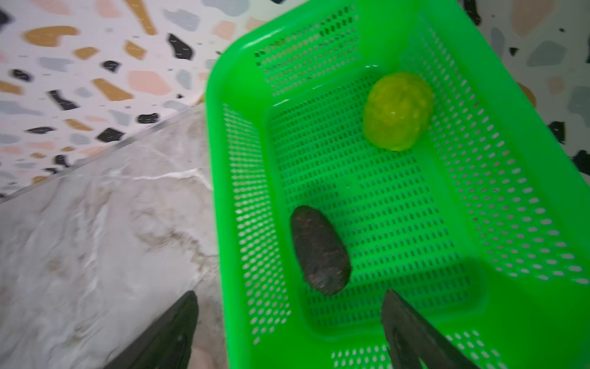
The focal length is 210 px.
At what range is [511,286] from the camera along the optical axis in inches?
7.01

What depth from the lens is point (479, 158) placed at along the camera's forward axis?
184mm

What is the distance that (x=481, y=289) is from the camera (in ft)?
0.66

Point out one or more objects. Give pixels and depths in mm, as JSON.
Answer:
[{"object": "blackish fruit", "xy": [321, 249], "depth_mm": 203}, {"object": "green basket", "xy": [224, 127], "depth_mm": 240}]

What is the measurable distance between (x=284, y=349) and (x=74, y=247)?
45.1cm

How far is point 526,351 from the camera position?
0.15 meters

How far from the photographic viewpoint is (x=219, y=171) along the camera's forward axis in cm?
21.3

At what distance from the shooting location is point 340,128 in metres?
0.28

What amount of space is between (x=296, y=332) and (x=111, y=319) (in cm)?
31.3

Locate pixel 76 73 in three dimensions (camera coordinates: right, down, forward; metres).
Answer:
(-0.331, -0.157, 0.319)

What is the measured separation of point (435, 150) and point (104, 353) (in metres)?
0.53

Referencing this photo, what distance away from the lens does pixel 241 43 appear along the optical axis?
252mm

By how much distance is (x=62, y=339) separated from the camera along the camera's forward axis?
1.134 ft

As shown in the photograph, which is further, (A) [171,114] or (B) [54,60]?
(A) [171,114]

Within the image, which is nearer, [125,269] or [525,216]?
[525,216]

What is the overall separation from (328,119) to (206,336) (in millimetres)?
321

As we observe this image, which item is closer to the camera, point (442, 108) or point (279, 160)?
point (442, 108)

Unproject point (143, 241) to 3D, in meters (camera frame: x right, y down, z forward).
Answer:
(-0.247, 0.094, 0.347)
